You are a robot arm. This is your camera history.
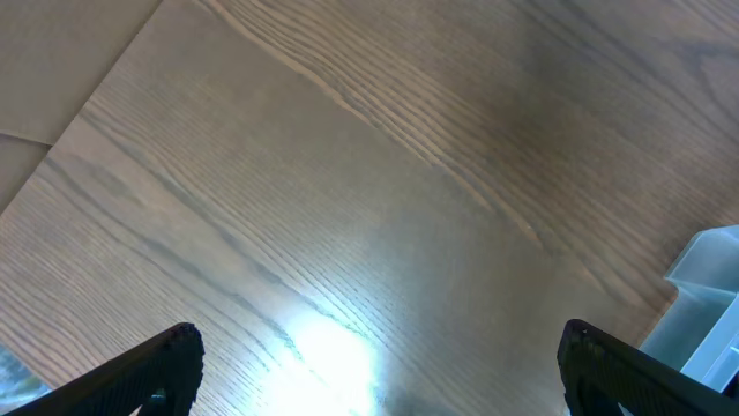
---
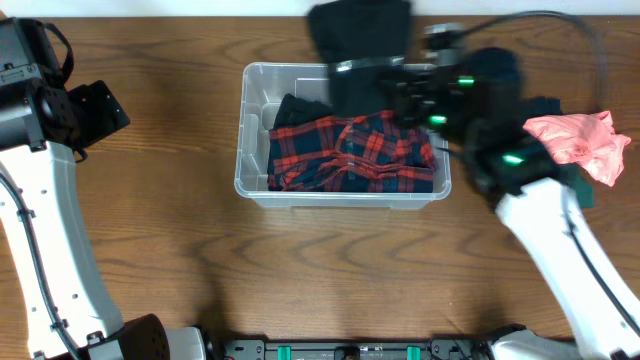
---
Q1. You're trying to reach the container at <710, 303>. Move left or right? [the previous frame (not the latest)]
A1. right

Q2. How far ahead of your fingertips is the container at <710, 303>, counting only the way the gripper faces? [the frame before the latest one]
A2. 18.5 cm

